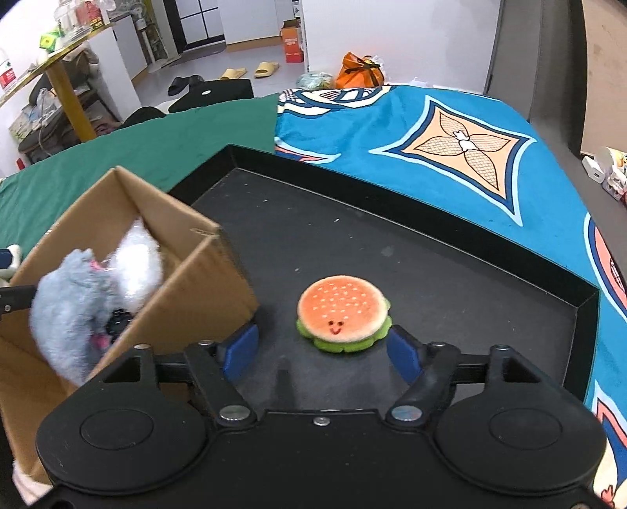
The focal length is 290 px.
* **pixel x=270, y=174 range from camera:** 31.1 centimeters
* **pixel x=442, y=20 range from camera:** 90.3 centimeters
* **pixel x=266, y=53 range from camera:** 181.7 centimeters
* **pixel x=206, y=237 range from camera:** 14.4 centimeters
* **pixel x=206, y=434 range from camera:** 4.8 centimeters
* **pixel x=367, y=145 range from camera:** 33.0 centimeters
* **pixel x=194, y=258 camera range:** 13.4 centimeters
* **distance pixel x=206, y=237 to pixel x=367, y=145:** 25.1 centimeters
